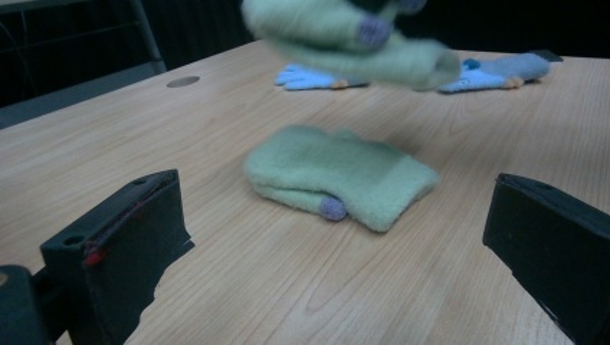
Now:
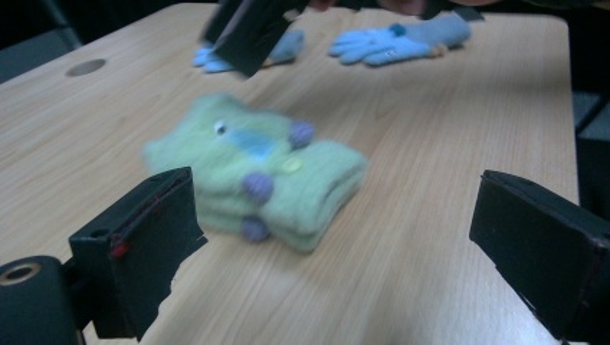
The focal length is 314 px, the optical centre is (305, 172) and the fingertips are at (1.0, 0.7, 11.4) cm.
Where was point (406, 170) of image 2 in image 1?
[482, 178]
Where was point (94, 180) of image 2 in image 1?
[187, 162]
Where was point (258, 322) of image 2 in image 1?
[334, 286]
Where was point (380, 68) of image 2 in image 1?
[453, 94]
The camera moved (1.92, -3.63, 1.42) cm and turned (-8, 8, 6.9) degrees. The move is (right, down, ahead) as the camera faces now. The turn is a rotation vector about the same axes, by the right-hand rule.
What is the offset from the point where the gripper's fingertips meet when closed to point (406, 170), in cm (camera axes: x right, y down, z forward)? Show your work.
Match in image 1: (482, 178)
Lens distortion: small
With the camera's turn undone = (482, 178) rotated by (8, -8, -6.9) degrees = (427, 117)
Disparity in y = 117 - 170 = -53 px
Pixels from centre = 117 - 172 = -55 px
Depth = (focal length * move down - pixels from centre * move ahead) / disparity = (314 * (-3.63) - (-55) * 1.42) / (-53) = (-1139.82 - (-78.1)) / (-53) = -1061.72 / (-53) = 20.0 cm
Right of the camera = (x - centre x) * depth / focal length = (406 - 305) * 20.0 / 314 = 6.4 cm
Down from the camera = (y - centre y) * depth / focal length = (170 - 172) * 20.0 / 314 = -0.1 cm
Offset = (right, down, depth) - fingertips = (6.4, -0.1, 20.0) - (1.0, 0.7, 11.4) = (5.4, -0.8, 8.6) cm
Between the fingers? no
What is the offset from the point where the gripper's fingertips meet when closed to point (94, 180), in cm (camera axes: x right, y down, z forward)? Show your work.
Match in image 1: (187, 162)
Lens distortion: small
With the camera's turn undone = (187, 162) rotated by (8, -8, -6.9) degrees = (129, 134)
Disparity in y = 134 - 180 = -46 px
Pixels from centre = 134 - 172 = -38 px
Depth = (focal length * move down - pixels from centre * move ahead) / disparity = (314 * (-3.63) - (-38) * 1.42) / (-46) = (-1139.82 - (-53.96)) / (-46) = -1085.86 / (-46) = 23.6 cm
Right of the camera ~ -16.0 cm
Down from the camera ~ 0.6 cm
Offset = (right, down, depth) - fingertips = (-16.0, 0.6, 23.6) - (1.0, 0.7, 11.4) = (-17.0, -0.1, 12.2) cm
Between the fingers? no
